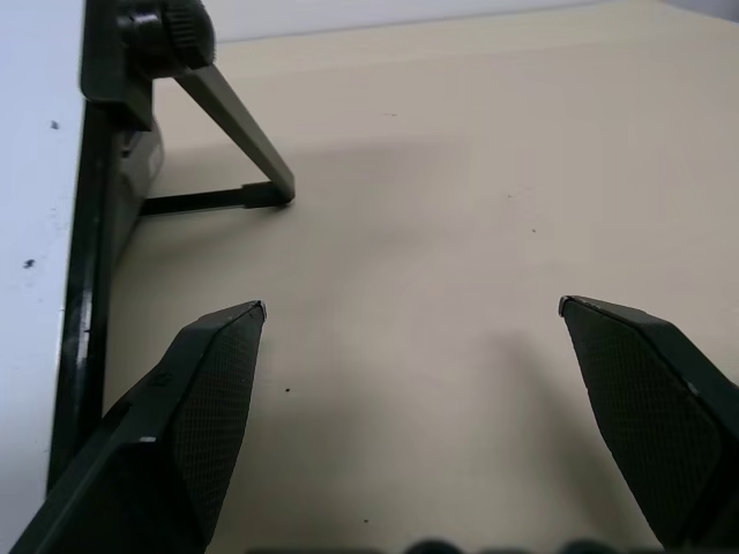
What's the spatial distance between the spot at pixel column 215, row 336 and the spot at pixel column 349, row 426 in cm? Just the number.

4.4

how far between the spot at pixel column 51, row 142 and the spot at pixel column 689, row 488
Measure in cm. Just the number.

12.7

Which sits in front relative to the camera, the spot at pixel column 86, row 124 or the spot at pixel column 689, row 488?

spot at pixel column 689, row 488

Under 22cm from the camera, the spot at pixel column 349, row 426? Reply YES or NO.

YES

